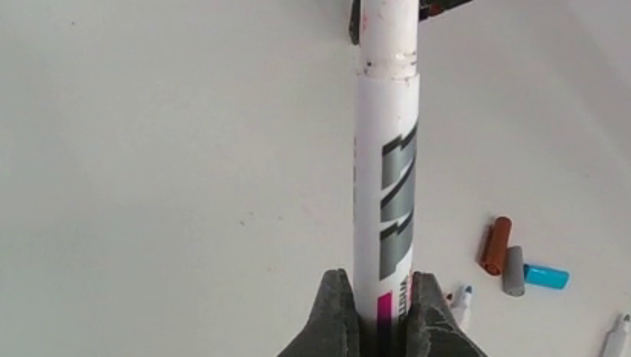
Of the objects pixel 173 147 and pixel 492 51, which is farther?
pixel 492 51

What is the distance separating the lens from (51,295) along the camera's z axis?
1.012 ft

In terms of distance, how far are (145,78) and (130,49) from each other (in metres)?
0.023

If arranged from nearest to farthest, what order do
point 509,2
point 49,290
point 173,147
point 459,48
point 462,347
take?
point 462,347, point 49,290, point 173,147, point 459,48, point 509,2

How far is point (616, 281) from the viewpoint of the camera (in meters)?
0.426

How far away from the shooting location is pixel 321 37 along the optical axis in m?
0.463

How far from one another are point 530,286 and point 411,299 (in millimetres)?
312

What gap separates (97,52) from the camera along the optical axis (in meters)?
0.393

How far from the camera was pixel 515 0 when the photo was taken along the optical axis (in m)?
0.573

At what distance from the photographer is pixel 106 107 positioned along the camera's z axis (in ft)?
1.228

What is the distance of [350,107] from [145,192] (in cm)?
14.7

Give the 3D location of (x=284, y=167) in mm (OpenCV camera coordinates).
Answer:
(-16, -6, 390)

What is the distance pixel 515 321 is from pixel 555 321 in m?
0.030

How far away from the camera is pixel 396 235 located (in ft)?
0.345

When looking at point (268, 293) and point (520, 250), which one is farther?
point (520, 250)

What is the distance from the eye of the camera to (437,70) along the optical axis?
48.4 centimetres

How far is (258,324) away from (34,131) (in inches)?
5.90

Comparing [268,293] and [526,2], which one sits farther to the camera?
[526,2]

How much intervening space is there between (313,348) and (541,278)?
1.101 ft

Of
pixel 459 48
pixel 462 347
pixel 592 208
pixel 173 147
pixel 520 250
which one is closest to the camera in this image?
pixel 462 347

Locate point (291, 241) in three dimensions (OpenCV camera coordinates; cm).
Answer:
(-1.2, 3.5, 36.4)

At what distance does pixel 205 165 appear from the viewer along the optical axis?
37.4cm

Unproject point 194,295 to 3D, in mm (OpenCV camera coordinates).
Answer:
(-58, 58, 329)
